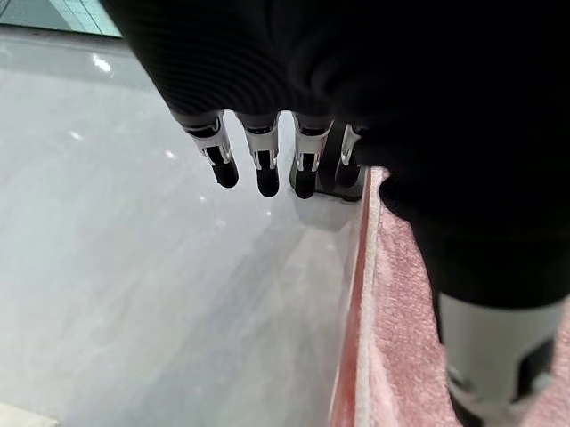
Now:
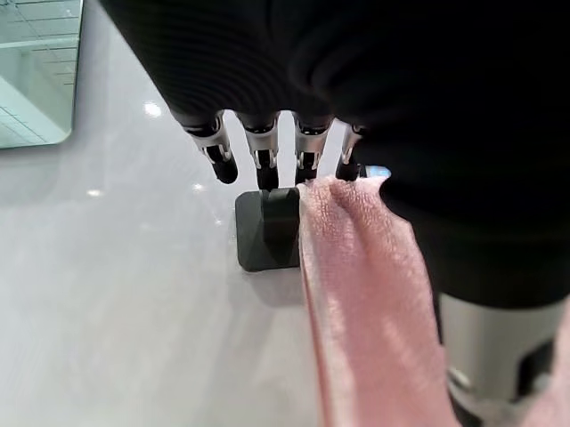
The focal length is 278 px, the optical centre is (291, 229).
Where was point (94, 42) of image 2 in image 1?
out of view
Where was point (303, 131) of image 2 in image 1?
on the gripper
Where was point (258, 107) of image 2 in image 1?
on the gripper
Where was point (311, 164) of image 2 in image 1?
on the gripper
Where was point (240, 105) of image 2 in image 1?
on the gripper
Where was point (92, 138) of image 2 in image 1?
hidden
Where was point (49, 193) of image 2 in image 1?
[138, 91]
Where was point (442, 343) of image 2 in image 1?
on the gripper
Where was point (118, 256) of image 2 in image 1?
[176, 155]
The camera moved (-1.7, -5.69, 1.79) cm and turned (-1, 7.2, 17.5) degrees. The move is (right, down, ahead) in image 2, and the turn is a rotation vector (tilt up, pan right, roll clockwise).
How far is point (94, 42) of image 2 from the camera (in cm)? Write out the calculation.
Same point in image 1: out of view, so can't triangulate
Estimated depth ≈ 28.8 cm
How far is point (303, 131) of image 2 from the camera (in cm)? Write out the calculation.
Same point in image 1: it moves with the camera, so can't triangulate
Estimated depth ≈ 13.9 cm
